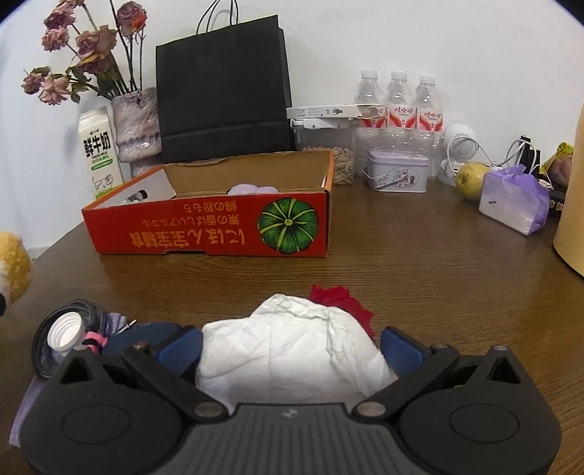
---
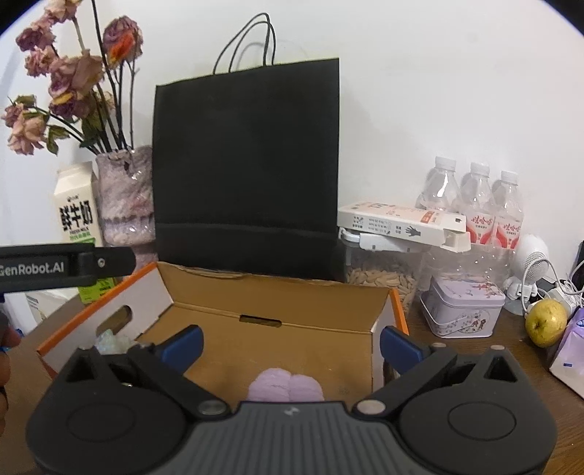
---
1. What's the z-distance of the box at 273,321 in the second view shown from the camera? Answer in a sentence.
The range from the camera to the box at 273,321 in the second view shown is 355 mm.
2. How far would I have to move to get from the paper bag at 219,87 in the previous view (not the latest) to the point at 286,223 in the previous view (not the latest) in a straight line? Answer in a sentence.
The direct distance between the paper bag at 219,87 in the previous view (not the latest) and the point at 286,223 in the previous view (not the latest) works out to 329 mm.
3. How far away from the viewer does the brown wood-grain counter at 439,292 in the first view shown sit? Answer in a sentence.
Measured from the camera, the brown wood-grain counter at 439,292 in the first view shown is 218 mm away.
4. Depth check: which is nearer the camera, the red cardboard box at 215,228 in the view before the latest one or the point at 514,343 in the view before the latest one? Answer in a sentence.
Between the red cardboard box at 215,228 in the view before the latest one and the point at 514,343 in the view before the latest one, the lens is nearest to the point at 514,343 in the view before the latest one.
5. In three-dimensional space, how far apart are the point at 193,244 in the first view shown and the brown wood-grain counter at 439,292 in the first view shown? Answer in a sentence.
The straight-line distance between the point at 193,244 in the first view shown and the brown wood-grain counter at 439,292 in the first view shown is 255 mm.
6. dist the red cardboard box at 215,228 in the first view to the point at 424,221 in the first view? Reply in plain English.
Straight-line distance, the red cardboard box at 215,228 in the first view to the point at 424,221 in the first view: 267 mm.
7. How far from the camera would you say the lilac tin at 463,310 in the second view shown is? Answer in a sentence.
The estimated depth of the lilac tin at 463,310 in the second view shown from the camera is 291 mm.
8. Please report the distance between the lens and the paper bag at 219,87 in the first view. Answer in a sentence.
Relative to the camera, the paper bag at 219,87 in the first view sits at a depth of 431 mm.
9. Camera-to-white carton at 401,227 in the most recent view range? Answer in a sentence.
The range from the camera to the white carton at 401,227 in the most recent view is 278 mm.
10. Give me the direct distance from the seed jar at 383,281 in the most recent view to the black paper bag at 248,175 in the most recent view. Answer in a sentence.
The straight-line distance between the seed jar at 383,281 in the most recent view and the black paper bag at 248,175 in the most recent view is 210 mm.
